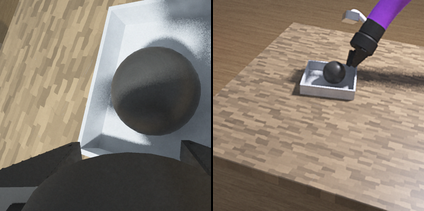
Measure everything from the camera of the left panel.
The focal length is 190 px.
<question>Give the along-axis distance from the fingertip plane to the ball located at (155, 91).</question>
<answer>0.006 m more.</answer>
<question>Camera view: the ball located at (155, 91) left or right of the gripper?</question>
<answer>From what I can see, right.</answer>
